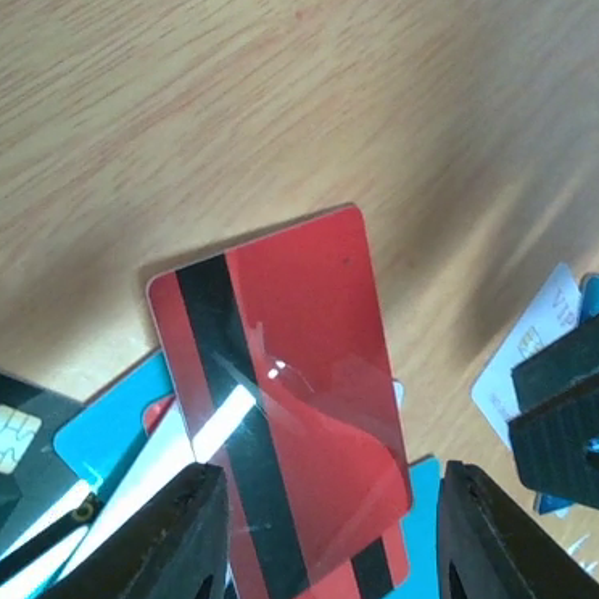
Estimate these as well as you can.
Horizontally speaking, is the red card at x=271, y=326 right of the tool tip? no
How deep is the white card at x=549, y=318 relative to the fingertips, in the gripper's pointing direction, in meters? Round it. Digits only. 0.10
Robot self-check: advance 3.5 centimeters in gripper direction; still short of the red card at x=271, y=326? yes
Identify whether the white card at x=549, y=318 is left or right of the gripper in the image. right
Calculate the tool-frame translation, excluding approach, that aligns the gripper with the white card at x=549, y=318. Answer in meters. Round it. 0.07 to the right and 0.03 down
